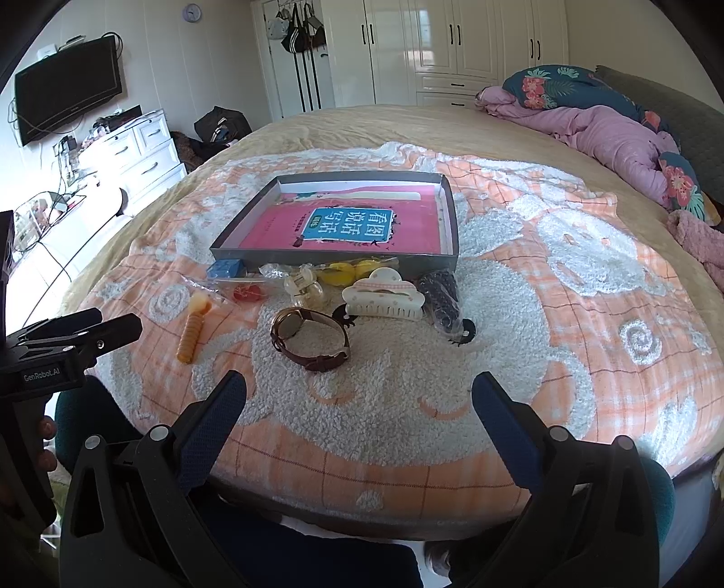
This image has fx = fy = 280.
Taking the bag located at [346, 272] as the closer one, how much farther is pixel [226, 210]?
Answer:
20.4 cm.
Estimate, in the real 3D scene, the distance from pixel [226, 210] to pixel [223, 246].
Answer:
18.5 cm.
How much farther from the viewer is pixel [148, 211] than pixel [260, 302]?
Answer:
31.2 cm.
